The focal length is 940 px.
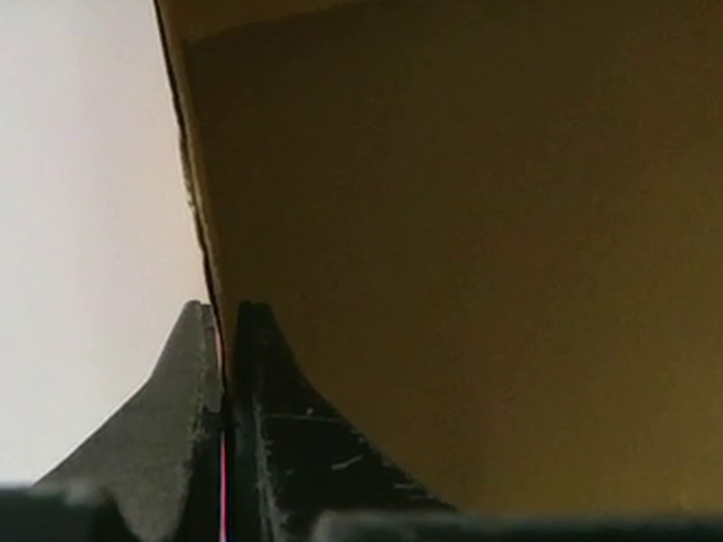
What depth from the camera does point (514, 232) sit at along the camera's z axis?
7.37 inches

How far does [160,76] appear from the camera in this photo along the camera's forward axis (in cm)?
76.0

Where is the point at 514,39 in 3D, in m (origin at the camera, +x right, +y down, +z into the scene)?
(0.031, -0.048, 0.194)

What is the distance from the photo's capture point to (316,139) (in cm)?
19.0

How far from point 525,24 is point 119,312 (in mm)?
568

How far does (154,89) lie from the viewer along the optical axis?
2.480 ft

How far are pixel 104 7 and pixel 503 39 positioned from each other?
65.0 centimetres

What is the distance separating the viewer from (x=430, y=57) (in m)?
0.194

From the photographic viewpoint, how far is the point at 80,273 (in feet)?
2.341

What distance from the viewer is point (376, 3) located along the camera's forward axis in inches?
7.70

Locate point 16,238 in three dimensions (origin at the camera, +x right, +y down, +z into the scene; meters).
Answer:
(-0.274, -0.025, 0.712)

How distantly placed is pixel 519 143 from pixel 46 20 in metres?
0.668

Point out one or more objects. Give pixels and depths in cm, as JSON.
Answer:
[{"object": "upright cardboard panel", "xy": [646, 217], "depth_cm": 18.8}]

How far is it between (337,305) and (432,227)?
25 millimetres

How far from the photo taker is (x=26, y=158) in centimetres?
72.8
